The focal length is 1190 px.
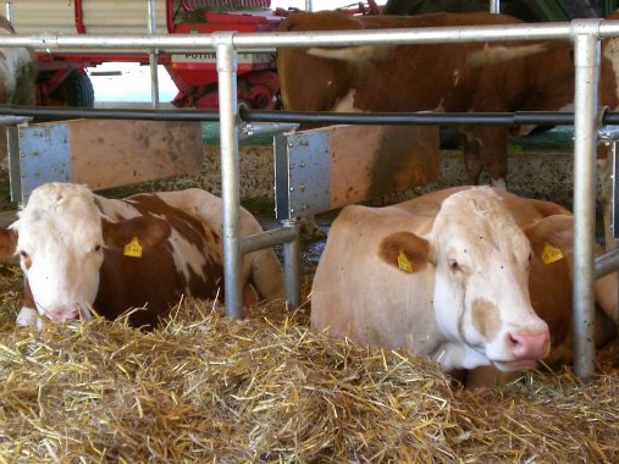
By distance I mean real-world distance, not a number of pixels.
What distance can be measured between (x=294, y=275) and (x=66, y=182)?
963 mm

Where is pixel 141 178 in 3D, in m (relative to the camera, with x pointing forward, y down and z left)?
(5.22, -0.23, 0.74)

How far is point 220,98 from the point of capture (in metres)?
4.10

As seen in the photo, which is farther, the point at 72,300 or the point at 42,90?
the point at 42,90

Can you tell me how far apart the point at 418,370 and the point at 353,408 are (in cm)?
26

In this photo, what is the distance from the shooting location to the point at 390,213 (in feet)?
14.9

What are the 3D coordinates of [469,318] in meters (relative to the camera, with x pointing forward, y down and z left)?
(3.63, 0.26, -0.48)

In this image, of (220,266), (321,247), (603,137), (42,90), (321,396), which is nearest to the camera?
(321,396)

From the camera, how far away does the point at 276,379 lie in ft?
10.1

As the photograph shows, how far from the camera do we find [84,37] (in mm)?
4266

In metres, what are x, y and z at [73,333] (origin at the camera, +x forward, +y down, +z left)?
(3.41, 0.29, 0.67)

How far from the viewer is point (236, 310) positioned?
4093 mm

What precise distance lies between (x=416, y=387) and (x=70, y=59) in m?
9.99

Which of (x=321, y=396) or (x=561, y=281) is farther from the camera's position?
(x=561, y=281)

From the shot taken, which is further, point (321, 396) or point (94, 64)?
point (94, 64)

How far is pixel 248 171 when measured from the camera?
1002 centimetres

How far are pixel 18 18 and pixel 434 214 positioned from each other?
9587mm

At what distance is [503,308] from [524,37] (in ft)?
2.63

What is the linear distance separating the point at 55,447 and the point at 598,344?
2282mm

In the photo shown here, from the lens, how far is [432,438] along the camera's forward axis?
2911 mm

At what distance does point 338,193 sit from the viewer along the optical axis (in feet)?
14.8

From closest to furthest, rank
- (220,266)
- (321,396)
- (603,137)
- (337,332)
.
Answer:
(321,396) → (603,137) → (337,332) → (220,266)

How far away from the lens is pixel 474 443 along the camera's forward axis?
2.97m
